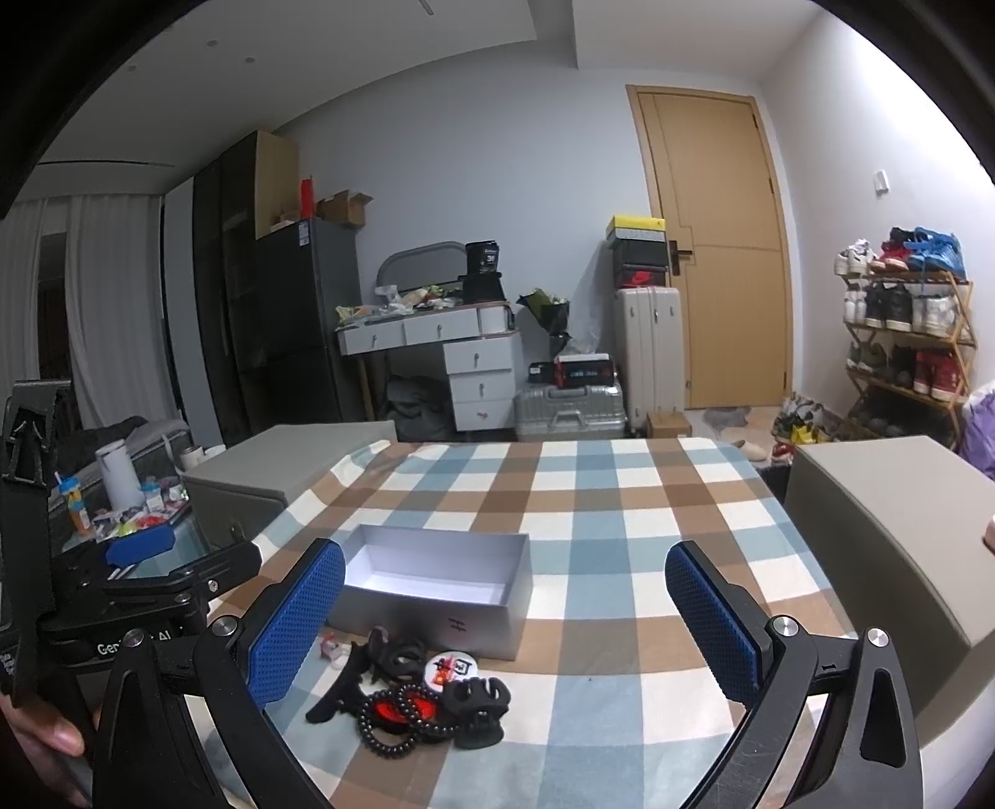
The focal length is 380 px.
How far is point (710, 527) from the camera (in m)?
0.39
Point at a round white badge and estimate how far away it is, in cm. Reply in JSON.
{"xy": [447, 667], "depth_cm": 25.3}
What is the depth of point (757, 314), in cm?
190.0
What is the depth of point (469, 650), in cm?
26.6
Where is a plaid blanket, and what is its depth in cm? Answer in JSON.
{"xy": [620, 717], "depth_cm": 19.8}
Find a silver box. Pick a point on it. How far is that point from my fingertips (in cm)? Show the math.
Where the fingertips would meet: pixel (510, 537), depth ≈ 12.9 cm
Silver box: pixel (547, 414), depth ≈ 160.7 cm
Forward = object depth − fingertip depth = 160.7 − 12.9 = 147.8 cm
Right of the fingertips ≈ 16.6 cm
Down from the fingertips ≈ -11.1 cm
Total distance = √(forward² + right² + down²) = √(147.8² + 16.6² + (-11.1)²) = 149.1 cm
